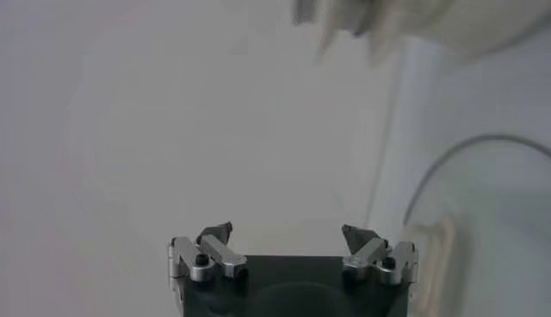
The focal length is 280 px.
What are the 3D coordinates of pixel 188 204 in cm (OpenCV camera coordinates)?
(-19.6, 9.9, 62.6)

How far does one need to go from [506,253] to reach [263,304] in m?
0.22

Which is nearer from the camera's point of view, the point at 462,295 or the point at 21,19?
the point at 462,295

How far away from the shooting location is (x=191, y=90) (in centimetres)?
61.7

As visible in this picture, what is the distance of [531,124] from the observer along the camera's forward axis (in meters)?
0.22

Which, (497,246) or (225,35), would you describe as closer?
(497,246)

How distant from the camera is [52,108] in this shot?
63.4cm

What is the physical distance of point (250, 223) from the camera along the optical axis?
24.44 inches

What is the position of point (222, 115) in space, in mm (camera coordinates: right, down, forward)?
(-118, -95, 616)

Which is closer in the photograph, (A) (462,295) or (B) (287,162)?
(A) (462,295)

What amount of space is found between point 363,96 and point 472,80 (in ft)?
0.96

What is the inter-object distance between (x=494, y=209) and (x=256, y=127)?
0.45 metres

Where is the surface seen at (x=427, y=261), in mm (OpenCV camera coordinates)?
(149, 101, 279)

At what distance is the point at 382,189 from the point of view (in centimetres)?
53.2

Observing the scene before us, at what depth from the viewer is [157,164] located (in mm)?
625

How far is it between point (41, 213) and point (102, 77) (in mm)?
334

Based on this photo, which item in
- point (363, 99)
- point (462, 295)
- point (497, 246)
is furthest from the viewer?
point (363, 99)

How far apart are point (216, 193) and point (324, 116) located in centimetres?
28.6

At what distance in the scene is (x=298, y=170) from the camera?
61.1 cm

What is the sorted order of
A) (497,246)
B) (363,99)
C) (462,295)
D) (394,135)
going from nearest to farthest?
(497,246), (462,295), (394,135), (363,99)

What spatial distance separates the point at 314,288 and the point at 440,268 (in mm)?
192

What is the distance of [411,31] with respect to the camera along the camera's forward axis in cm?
27.5

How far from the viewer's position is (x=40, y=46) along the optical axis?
62.9 cm
